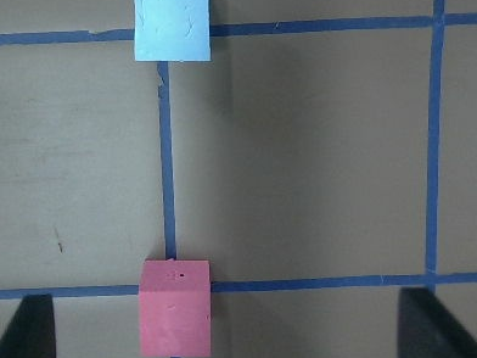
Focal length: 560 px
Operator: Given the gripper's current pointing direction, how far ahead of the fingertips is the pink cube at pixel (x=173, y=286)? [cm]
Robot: 31.7
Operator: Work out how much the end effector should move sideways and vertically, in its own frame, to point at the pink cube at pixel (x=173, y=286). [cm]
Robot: left by 1.7 / down by 13.9
